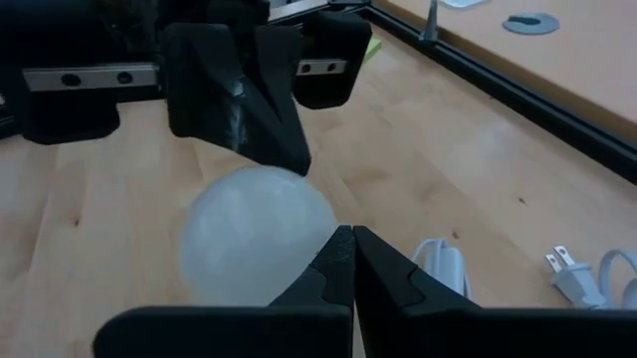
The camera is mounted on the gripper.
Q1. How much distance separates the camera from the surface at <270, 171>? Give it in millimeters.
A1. It's about 123 millimeters away.

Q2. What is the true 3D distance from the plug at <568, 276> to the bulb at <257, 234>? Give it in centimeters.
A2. ~21.8 centimeters

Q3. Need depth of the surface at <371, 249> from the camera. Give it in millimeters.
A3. I'd say 86 millimeters.

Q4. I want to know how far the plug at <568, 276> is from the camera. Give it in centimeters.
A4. About 21.4 centimeters from the camera.

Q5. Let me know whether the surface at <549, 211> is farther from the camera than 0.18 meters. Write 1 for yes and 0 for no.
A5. 1

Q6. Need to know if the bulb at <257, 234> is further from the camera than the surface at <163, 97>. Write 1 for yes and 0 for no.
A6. 0

